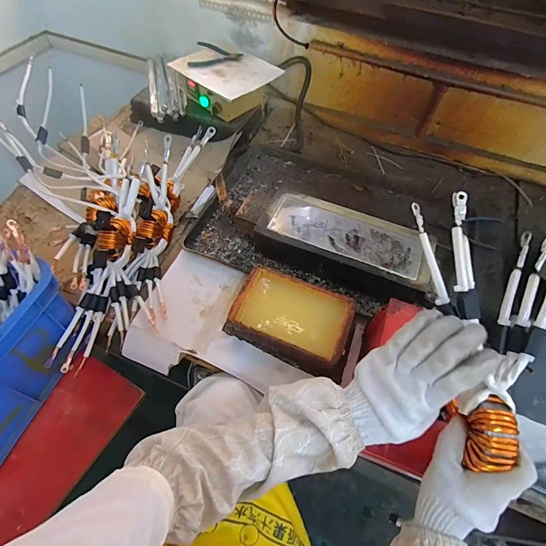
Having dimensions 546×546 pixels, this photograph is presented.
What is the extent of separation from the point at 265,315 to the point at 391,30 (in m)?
0.757

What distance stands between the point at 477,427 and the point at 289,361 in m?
0.310

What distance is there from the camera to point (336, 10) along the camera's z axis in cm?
82.4

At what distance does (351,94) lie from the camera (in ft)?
3.138

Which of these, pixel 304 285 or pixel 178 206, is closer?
pixel 304 285

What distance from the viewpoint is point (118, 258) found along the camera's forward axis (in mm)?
662

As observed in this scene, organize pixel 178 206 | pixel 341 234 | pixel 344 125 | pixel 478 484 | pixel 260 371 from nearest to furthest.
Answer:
pixel 478 484
pixel 260 371
pixel 341 234
pixel 178 206
pixel 344 125

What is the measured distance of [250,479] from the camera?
0.334 meters

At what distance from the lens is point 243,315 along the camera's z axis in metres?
0.574

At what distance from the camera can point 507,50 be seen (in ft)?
2.481

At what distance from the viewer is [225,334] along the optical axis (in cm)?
62.1

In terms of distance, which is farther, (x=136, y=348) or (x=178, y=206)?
(x=178, y=206)

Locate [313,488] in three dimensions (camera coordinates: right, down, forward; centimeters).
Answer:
(14.2, 74.8, 116.0)

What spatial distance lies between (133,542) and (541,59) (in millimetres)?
1091

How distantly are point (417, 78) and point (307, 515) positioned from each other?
4.520 ft

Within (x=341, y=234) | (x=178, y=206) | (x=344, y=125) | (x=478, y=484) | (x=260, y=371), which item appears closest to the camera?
(x=478, y=484)

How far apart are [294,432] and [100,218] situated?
52.0 cm

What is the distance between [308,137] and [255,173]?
8.85 inches

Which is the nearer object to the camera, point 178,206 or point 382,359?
point 382,359

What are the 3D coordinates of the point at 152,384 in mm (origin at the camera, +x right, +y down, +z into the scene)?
(-449, 415, 1248)

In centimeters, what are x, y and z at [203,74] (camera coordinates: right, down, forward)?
(-18.3, -52.5, 88.7)

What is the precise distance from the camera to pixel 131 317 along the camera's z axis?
64.1 cm

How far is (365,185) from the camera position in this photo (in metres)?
0.852
